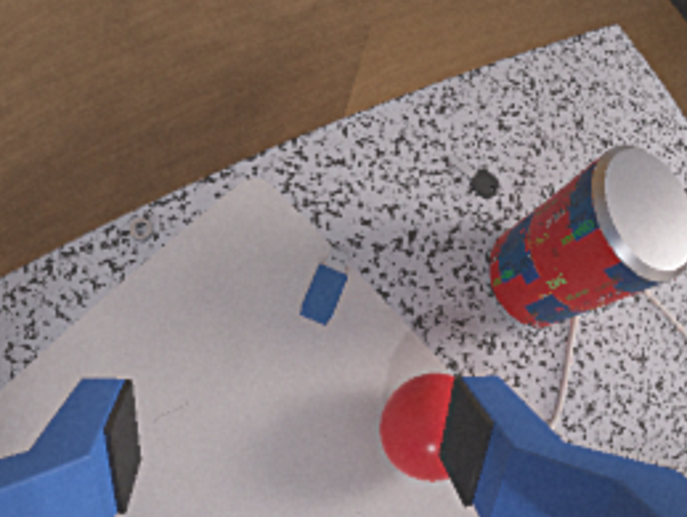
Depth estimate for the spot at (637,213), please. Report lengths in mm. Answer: 213
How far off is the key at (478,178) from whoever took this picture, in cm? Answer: 34.1
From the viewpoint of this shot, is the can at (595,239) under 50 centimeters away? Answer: Yes
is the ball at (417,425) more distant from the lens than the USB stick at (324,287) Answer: No
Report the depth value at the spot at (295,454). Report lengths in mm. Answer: 274
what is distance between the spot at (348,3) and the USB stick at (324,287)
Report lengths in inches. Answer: 24.1
